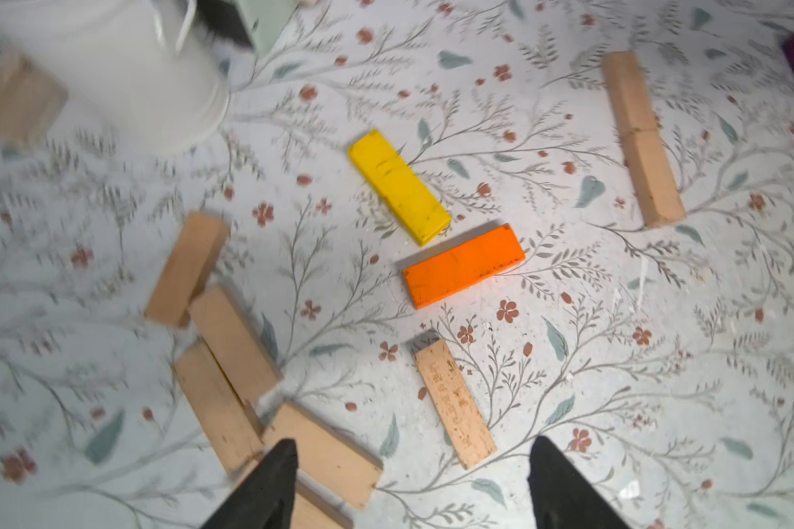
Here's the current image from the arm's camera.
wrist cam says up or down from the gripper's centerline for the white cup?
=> Up
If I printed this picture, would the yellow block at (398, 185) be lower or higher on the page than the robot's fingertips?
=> Higher
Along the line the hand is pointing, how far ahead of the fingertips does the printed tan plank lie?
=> 9 cm
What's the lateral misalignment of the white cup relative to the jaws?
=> 17 cm to the left
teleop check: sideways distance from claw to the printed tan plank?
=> 3 cm to the right
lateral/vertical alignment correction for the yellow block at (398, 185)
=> 1 cm to the left, 3 cm up
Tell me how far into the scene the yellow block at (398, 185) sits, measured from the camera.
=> 25 cm
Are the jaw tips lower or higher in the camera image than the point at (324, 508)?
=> Higher
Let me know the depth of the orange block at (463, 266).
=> 24 cm
